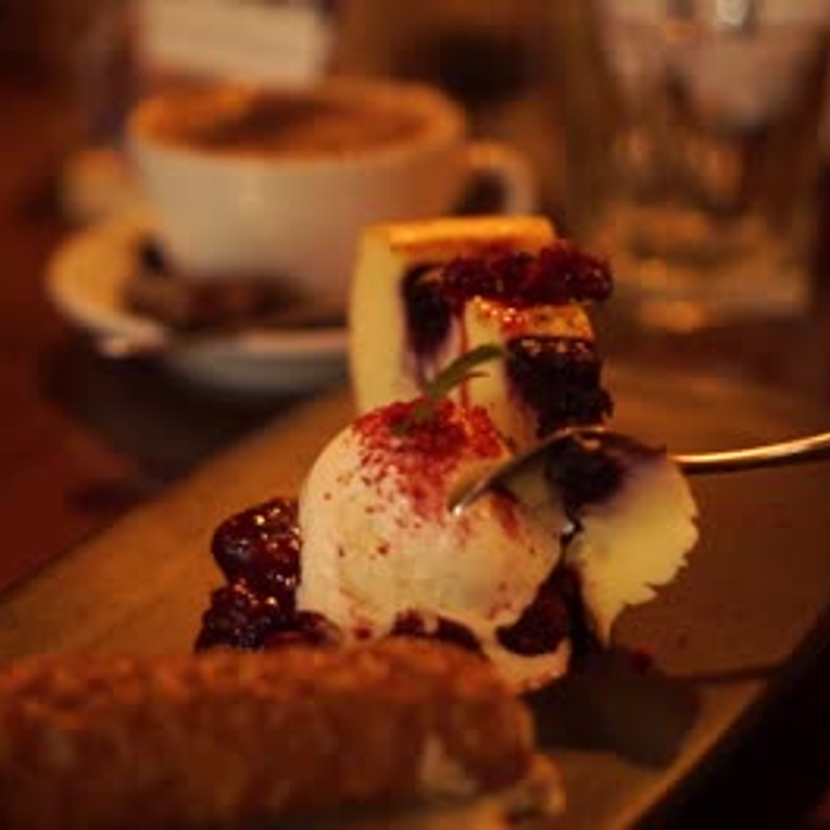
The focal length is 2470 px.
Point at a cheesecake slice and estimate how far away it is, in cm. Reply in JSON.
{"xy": [479, 309], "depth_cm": 54.1}
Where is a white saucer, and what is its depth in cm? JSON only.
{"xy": [212, 363], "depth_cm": 67.7}
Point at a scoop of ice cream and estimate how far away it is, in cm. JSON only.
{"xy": [422, 542], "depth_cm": 50.6}
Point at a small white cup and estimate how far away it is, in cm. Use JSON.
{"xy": [309, 190], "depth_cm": 68.2}
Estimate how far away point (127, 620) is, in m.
0.53
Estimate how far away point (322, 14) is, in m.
0.79
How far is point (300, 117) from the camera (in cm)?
72.8
